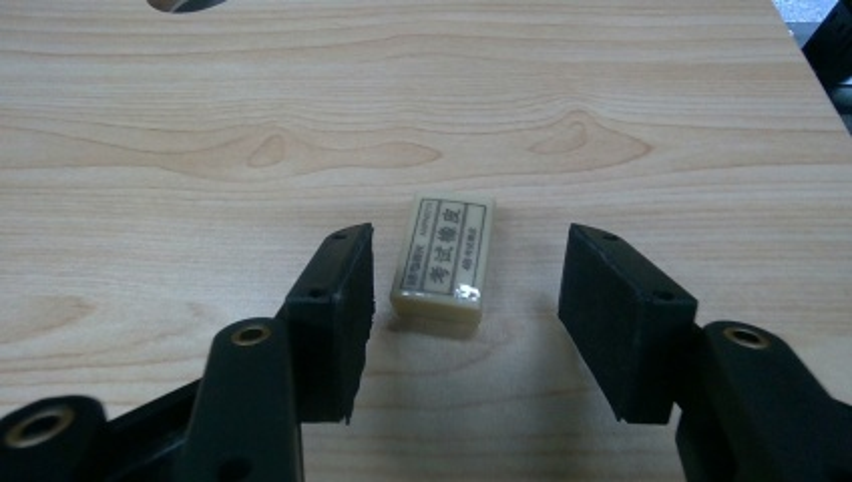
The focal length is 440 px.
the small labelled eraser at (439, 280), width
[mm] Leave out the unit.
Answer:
20
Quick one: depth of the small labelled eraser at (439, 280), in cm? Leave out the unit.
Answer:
10.6
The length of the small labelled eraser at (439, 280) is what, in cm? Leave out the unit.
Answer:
3.3
